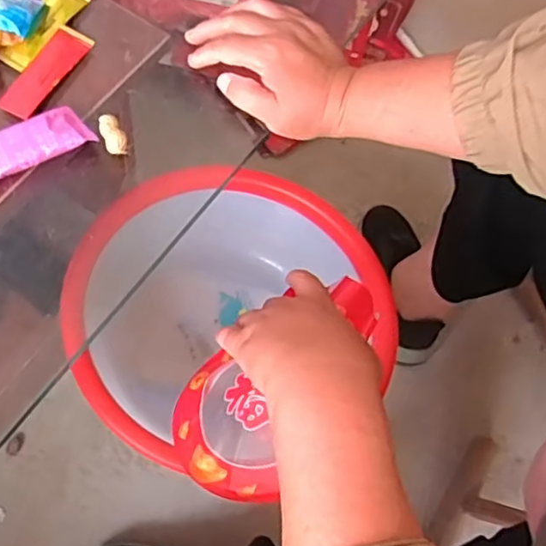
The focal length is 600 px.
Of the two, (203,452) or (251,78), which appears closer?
(203,452)

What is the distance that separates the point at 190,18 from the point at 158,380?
0.627m

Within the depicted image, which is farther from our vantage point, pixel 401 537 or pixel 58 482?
pixel 58 482

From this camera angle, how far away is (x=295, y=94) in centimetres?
50.6

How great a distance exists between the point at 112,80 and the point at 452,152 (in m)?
0.290

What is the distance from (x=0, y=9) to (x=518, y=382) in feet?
2.804

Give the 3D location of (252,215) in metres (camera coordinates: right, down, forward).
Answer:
(-0.028, -0.073, 0.775)

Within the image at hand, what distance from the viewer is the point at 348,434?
335 millimetres

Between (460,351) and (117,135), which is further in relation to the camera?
(460,351)

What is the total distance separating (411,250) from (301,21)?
0.494 m

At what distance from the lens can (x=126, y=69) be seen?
53.2 cm

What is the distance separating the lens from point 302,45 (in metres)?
0.509

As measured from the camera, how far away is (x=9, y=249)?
0.791 metres

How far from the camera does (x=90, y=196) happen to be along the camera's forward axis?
86.4cm

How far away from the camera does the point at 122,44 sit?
54.2 cm

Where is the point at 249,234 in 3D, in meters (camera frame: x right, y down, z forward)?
(-0.033, -0.049, 0.789)

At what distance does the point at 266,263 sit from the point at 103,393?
30.3 centimetres

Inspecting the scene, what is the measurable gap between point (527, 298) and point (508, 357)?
0.331ft

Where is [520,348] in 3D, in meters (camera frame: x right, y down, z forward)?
(0.381, 0.119, 0.987)

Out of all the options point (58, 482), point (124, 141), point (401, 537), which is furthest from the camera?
point (58, 482)

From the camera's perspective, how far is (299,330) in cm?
39.9

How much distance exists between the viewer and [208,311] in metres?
0.779

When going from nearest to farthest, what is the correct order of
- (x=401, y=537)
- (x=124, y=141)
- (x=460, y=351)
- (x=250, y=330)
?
(x=401, y=537) → (x=250, y=330) → (x=124, y=141) → (x=460, y=351)
